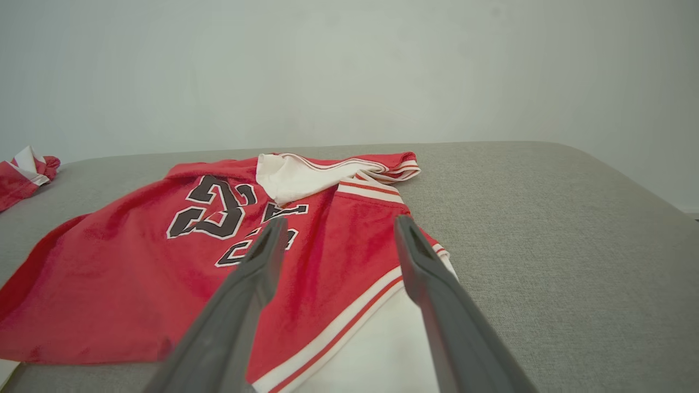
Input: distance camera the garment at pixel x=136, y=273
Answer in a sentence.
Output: It's about 21.3 cm away.
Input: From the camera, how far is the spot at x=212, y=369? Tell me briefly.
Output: 5.7 cm, roughly.
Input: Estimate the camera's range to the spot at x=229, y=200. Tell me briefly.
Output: Around 29.3 cm.
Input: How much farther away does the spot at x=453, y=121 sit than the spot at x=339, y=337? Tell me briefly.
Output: Looks like 42.1 cm.
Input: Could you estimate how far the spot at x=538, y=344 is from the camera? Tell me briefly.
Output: Somewhere near 17.0 cm.
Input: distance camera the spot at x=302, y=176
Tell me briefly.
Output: 32.0 cm or so.
